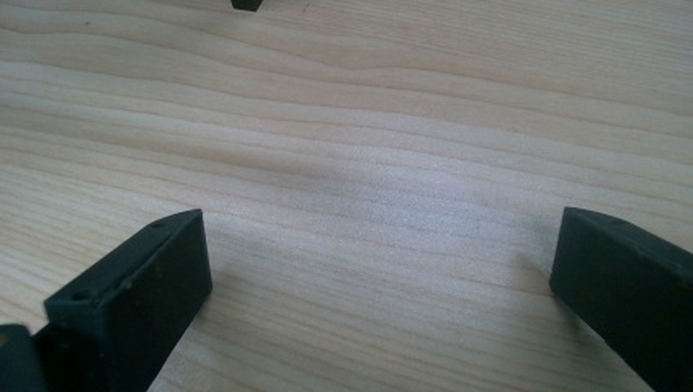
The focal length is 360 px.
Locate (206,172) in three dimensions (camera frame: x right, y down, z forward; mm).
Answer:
(-41, -7, 105)

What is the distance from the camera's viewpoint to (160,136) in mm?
111

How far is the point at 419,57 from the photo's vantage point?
0.126 metres

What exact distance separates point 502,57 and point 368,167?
6.7 centimetres

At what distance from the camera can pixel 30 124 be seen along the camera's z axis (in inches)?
4.46

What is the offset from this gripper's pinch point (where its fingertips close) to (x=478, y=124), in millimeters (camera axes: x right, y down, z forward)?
(33, -29, 1)

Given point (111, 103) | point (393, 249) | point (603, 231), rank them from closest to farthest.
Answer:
point (603, 231) → point (393, 249) → point (111, 103)

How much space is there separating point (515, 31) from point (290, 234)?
0.369 ft

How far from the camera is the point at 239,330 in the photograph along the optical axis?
0.087 metres

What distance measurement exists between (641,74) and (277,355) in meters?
0.150

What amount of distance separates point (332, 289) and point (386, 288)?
1.4 cm

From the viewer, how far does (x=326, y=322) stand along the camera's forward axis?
0.087 m

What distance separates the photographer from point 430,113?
4.52 inches

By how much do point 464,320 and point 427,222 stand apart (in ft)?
0.088

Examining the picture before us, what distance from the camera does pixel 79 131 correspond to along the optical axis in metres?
0.112

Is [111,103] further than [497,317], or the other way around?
[111,103]

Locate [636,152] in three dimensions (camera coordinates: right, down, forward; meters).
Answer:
(0.090, -0.014, 0.109)

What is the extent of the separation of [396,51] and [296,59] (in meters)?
0.036

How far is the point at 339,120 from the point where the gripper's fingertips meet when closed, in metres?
0.033

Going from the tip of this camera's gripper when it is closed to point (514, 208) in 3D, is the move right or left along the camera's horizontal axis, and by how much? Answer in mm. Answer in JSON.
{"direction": "right", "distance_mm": 39}

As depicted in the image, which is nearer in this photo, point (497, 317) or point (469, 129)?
point (497, 317)

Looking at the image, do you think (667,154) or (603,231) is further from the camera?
(667,154)

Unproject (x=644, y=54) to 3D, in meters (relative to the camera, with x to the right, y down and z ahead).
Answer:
(0.108, -0.051, 0.128)

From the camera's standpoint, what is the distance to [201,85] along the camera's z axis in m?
0.120

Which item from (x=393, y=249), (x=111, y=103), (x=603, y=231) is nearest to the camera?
(x=603, y=231)

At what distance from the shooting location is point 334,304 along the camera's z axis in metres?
0.089

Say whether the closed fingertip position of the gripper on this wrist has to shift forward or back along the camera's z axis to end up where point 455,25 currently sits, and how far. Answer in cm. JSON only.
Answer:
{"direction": "forward", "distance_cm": 2.2}
